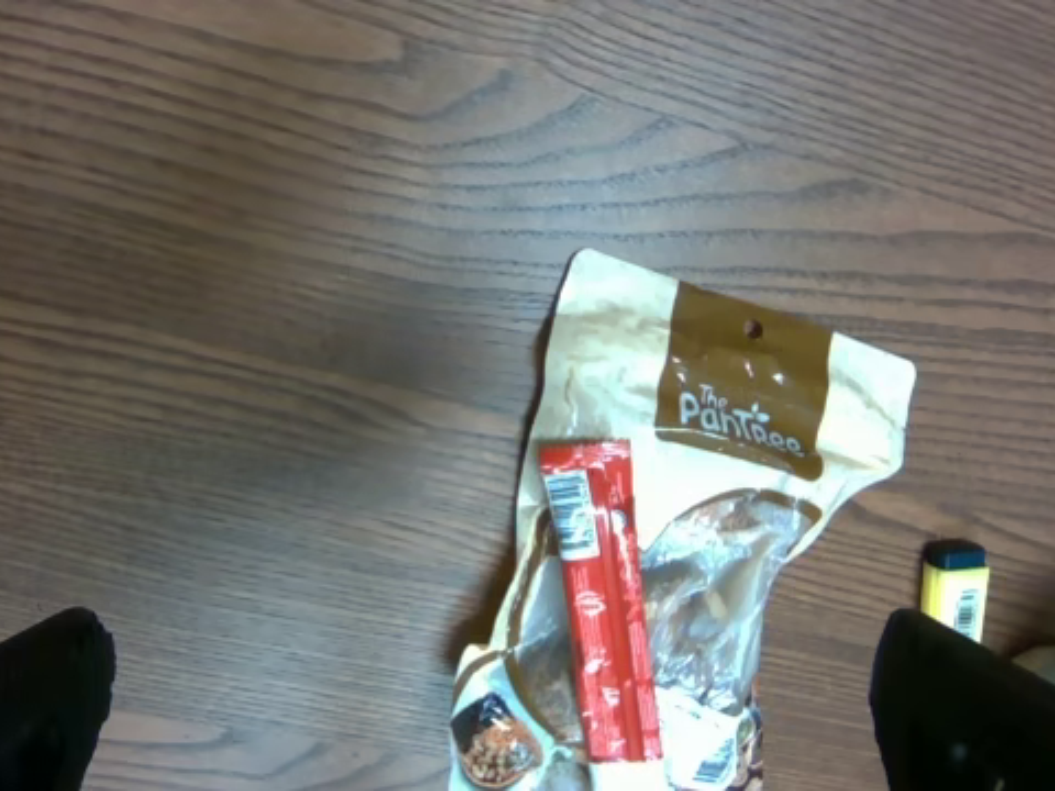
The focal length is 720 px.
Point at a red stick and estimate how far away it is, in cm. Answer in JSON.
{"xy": [601, 594], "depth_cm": 26.5}
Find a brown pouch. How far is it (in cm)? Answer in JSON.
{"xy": [741, 407], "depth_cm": 27.0}
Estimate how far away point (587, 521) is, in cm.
26.2
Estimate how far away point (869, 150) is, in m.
0.27
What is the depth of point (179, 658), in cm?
29.1
